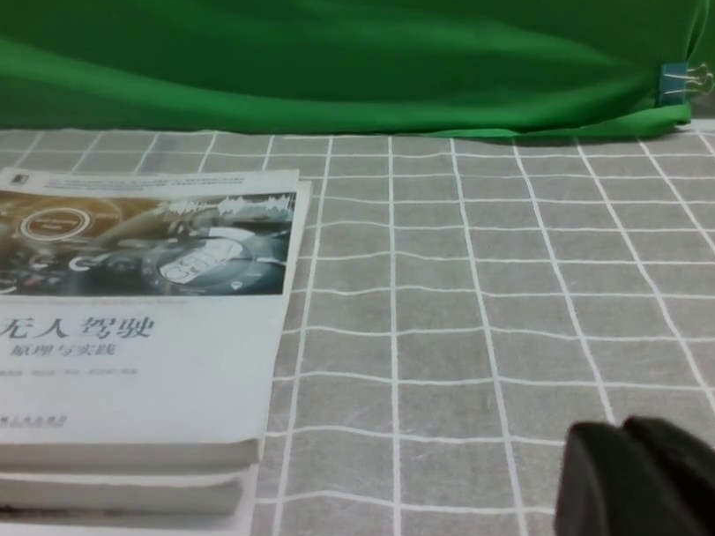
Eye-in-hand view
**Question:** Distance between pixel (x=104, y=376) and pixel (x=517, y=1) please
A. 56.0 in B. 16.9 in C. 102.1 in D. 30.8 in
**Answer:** B

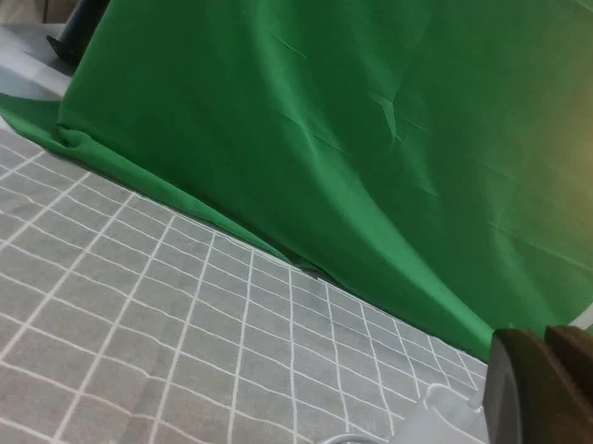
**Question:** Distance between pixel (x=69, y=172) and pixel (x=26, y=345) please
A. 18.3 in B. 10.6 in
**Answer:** B

